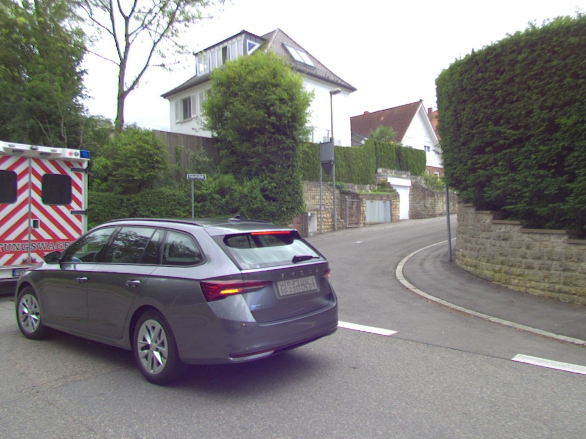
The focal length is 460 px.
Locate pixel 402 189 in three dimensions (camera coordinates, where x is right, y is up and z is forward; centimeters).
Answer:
(720, 195, 2998)

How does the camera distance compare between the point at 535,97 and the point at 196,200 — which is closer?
the point at 535,97

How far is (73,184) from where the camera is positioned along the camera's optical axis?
380 inches

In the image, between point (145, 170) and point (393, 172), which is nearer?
point (145, 170)

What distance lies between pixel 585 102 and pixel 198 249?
234 inches

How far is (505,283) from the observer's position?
8.32 metres

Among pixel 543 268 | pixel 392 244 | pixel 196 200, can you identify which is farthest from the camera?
pixel 196 200

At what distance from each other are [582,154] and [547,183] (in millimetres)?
694

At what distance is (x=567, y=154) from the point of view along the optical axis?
6911 mm

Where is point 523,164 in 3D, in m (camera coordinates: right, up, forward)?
(4.26, 0.98, 8.31)

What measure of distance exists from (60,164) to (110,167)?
8165mm

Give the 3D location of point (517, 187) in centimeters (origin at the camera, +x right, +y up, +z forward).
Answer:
(394, 54, 788)

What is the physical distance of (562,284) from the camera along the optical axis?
7.13 metres

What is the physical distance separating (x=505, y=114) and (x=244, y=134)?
13.9m

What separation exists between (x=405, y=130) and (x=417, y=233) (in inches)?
973

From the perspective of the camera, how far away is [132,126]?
64.1 ft

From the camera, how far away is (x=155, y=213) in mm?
17130

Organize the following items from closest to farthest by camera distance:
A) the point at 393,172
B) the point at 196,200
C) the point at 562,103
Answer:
the point at 562,103 → the point at 196,200 → the point at 393,172

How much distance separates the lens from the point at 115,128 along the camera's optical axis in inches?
828

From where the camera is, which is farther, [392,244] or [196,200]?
[196,200]

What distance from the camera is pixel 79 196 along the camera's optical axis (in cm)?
975

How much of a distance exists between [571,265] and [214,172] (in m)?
14.3

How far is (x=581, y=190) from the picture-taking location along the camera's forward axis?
7.42 meters
